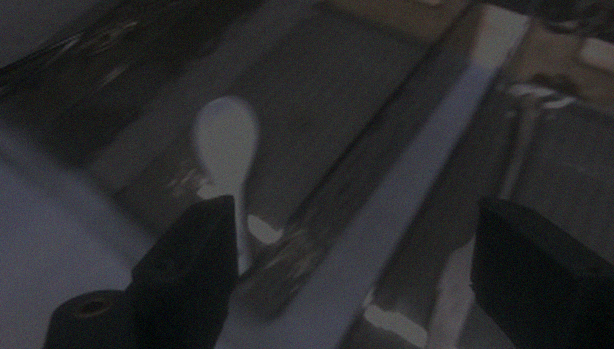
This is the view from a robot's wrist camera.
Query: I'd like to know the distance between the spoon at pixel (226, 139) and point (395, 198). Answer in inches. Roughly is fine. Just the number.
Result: 5
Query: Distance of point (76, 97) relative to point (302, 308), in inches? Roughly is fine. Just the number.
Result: 10
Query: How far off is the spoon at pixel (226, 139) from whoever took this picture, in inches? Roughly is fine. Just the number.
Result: 11
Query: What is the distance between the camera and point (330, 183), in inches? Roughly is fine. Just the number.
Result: 8
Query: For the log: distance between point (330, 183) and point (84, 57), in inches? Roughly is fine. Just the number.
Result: 12
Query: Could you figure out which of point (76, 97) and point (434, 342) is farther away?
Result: point (76, 97)
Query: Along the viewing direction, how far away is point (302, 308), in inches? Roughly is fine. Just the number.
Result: 9
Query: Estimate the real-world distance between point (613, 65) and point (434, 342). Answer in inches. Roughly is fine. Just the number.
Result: 8
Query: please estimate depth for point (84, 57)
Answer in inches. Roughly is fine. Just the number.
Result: 15
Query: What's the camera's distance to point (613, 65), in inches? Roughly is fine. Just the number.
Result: 10
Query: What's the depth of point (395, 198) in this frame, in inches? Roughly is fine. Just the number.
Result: 11
